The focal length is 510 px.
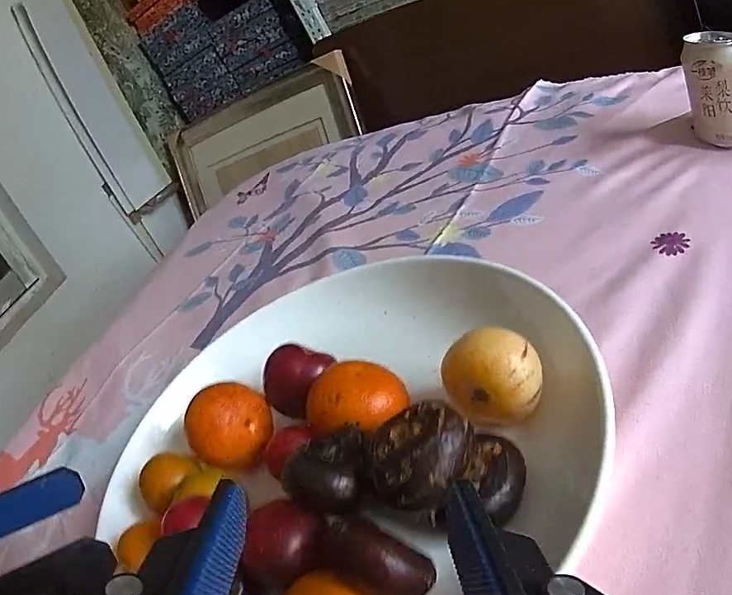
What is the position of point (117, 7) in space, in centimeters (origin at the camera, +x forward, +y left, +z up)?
(138.4, 82.0, 102.3)

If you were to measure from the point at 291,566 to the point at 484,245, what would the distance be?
0.841 feet

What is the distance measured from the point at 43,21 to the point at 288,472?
5.431 ft

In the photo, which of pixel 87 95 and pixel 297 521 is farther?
pixel 87 95

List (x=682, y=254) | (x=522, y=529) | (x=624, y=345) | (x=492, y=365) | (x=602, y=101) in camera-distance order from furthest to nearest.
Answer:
1. (x=602, y=101)
2. (x=682, y=254)
3. (x=624, y=345)
4. (x=492, y=365)
5. (x=522, y=529)

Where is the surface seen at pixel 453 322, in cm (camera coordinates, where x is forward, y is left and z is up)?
(27.0, -4.7, -1.3)

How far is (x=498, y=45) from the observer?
3.462 feet

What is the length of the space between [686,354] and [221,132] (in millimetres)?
1448

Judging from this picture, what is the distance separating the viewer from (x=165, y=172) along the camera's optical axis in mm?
1579

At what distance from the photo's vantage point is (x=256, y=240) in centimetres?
55.2

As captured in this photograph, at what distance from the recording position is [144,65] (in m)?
1.489

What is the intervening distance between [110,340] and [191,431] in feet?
1.047

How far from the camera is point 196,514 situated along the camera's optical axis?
0.571ft

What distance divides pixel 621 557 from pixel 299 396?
0.165m

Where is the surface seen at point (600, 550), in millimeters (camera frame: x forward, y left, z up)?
(154, -87, -89)

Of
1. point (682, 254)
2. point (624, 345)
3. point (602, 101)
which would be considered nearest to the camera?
point (624, 345)

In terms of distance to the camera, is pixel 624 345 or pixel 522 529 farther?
pixel 624 345

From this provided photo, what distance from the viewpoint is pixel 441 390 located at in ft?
0.804

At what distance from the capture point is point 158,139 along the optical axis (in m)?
1.554

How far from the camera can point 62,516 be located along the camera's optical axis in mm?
298

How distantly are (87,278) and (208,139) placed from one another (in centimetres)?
55.2

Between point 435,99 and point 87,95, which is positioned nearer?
point 435,99

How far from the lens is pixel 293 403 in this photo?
9.76 inches
